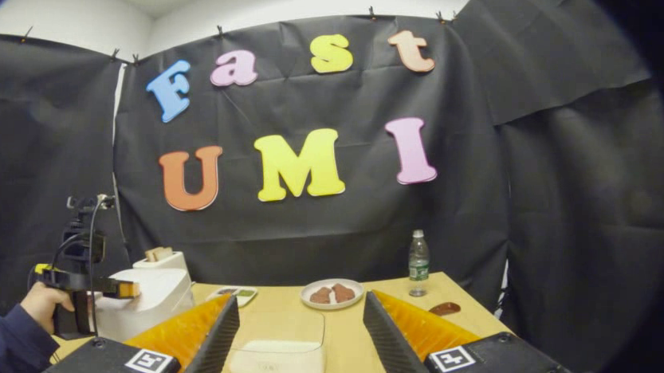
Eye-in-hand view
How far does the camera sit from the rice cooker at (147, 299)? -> 0.330 metres
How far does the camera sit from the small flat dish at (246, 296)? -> 0.745 metres
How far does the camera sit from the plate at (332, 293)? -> 0.743 metres
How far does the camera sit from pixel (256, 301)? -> 0.720 metres
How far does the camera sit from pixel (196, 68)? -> 1.003 metres
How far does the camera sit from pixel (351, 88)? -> 1.048 metres
